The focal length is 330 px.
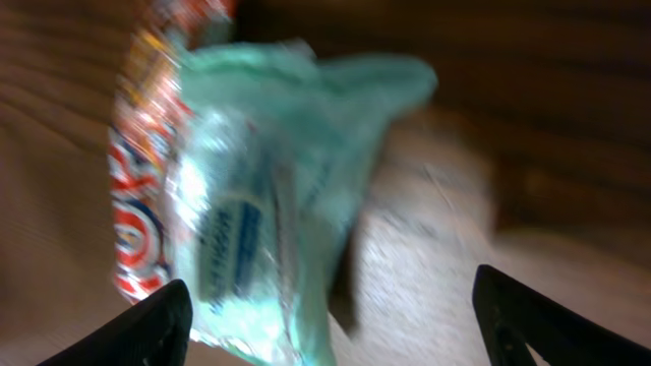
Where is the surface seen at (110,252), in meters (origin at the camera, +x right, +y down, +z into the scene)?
(-0.128, 0.043, 0.198)

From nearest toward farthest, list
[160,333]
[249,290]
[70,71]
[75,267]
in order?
[160,333]
[249,290]
[70,71]
[75,267]

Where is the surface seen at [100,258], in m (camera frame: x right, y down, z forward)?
(-0.139, 0.048, 0.204)

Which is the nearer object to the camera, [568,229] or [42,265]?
[568,229]

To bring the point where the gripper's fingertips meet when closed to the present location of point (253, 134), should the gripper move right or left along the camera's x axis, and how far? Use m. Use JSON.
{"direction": "left", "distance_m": 0.018}

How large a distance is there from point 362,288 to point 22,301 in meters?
0.296

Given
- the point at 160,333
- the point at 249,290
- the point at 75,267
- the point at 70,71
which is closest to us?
the point at 160,333

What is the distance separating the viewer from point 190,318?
0.097 m

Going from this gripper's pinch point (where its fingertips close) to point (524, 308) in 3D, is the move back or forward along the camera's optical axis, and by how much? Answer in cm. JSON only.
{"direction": "back", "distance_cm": 2.3}

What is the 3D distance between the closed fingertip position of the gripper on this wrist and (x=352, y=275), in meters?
0.041

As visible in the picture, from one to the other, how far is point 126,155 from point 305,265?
8.6 centimetres

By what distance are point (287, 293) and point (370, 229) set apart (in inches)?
1.60

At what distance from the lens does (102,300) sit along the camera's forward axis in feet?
0.711

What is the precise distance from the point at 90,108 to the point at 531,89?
0.644ft

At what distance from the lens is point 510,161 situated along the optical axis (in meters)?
0.101

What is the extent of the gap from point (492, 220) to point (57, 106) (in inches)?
8.70

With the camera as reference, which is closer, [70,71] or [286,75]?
[286,75]

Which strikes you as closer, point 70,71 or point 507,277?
point 507,277

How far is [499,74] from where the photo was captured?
0.096 m

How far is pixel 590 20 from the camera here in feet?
0.278

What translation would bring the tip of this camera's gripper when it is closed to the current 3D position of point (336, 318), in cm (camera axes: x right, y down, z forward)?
(0.6, 2.5, 4.8)

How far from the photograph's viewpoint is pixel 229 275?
9.9 cm

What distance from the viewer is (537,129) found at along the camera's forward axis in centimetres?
9.6

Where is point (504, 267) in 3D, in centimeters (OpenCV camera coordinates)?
(6.1, 2.9, 10.9)

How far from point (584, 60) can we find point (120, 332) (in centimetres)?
12.9

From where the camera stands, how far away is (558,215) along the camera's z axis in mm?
99

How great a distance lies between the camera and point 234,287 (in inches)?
3.94
